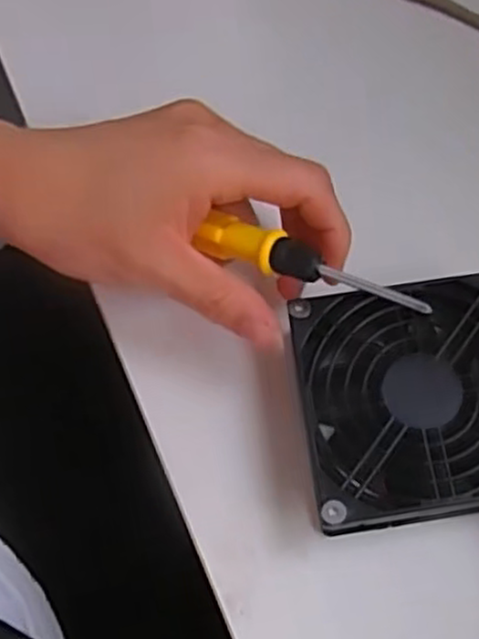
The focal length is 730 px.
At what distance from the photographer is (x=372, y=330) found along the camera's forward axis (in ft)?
0.945

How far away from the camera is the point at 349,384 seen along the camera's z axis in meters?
0.282

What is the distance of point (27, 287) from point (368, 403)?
43.9 centimetres

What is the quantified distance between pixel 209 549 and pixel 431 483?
0.093 metres

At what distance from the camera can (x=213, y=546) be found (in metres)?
0.288

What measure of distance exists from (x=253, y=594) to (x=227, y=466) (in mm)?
54

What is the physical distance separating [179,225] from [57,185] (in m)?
0.044

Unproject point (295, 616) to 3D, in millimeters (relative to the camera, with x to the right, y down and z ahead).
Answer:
(22, 116, 273)

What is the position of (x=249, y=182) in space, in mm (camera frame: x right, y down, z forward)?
(5, -49, 278)

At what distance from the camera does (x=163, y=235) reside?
0.916 ft

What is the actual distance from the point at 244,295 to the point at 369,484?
0.280 feet

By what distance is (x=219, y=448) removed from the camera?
0.305 metres

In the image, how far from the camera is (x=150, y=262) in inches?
11.09

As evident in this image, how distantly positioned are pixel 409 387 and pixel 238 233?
0.090 m

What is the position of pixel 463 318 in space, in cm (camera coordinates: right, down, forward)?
(8.9, 0.0, 28.5)

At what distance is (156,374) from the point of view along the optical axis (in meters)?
0.320

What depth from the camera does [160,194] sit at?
27.5 centimetres

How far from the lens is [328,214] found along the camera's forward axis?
28.4 cm
